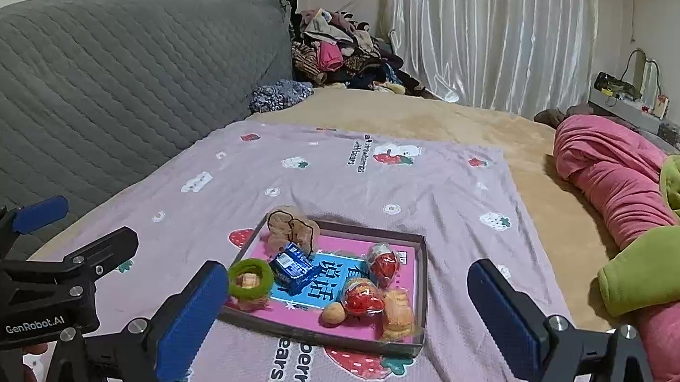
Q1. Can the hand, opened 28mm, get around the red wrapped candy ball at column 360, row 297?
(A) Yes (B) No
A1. B

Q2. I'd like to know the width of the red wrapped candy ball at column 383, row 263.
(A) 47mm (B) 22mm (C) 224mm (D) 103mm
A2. A

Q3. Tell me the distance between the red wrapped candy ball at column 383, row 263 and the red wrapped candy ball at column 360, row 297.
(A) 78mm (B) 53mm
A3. A

